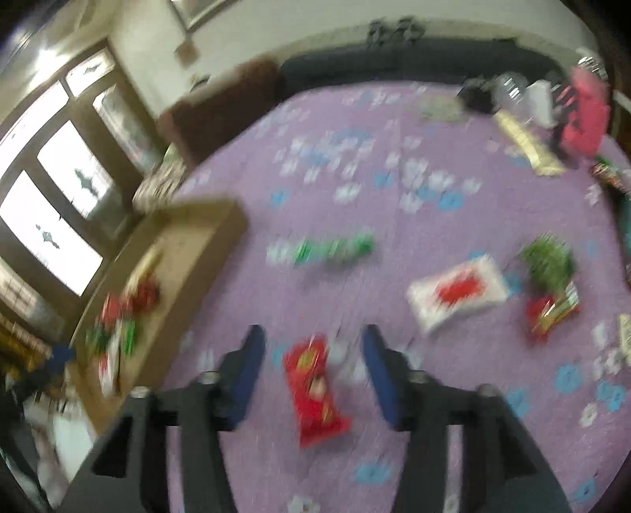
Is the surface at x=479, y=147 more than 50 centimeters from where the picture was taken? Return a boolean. false
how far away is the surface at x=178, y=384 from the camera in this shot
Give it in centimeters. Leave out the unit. 17.5
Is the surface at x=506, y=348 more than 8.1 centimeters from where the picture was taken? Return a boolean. true
